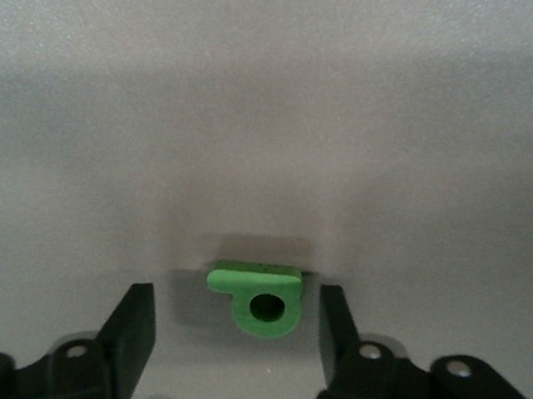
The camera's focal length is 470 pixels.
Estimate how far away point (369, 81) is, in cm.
14.8
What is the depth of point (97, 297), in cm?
16.6
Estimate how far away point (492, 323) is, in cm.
16.5
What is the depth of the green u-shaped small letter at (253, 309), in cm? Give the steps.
Physical size ≈ 2.5 cm
Edge pixels: (251, 334), (257, 264)
Size in pixels = √((257 − 251)² + (334 − 264)²) = 70 px
Depth = focal length × physical size ÷ size in pixels = 470 × 2.5 ÷ 70 = 16.8 cm
